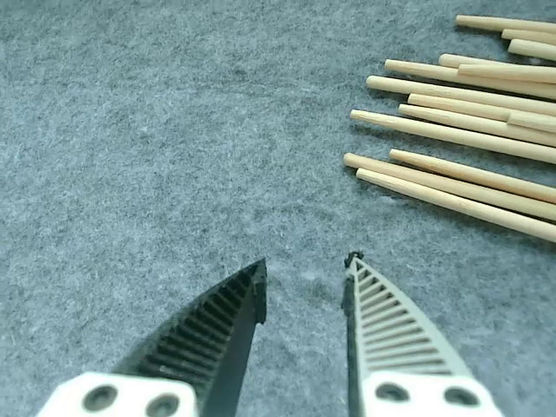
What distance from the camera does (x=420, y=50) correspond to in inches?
7.23

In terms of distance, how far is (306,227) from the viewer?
171 millimetres

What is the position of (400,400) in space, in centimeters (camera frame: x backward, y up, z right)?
(-7.4, -3.6, 2.3)

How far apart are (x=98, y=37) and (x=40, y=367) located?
0.647 ft

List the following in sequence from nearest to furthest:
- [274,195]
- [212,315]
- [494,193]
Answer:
1. [212,315]
2. [494,193]
3. [274,195]

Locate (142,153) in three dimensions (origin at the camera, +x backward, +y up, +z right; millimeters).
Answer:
(-211, 29, -72)

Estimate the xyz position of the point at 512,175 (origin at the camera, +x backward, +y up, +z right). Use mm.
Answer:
(-154, 13, 92)

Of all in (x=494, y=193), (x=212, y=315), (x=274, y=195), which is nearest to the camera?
(x=212, y=315)

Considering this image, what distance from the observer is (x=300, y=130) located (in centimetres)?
18.8

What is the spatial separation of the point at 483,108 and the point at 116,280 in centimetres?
18.0

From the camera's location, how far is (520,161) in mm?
155

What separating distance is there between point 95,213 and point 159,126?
0.057 meters

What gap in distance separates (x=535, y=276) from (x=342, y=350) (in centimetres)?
7.4

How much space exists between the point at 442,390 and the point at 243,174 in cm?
13.4

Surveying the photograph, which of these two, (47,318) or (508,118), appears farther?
(47,318)

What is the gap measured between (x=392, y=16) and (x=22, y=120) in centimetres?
22.7

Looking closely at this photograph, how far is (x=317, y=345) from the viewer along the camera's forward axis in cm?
15.3

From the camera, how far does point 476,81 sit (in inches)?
6.53

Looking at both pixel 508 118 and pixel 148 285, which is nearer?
pixel 508 118

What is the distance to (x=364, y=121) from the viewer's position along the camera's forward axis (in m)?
0.176

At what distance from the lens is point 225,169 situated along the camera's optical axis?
7.57 inches

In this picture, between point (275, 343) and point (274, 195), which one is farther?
point (274, 195)

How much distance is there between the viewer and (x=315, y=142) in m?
0.183
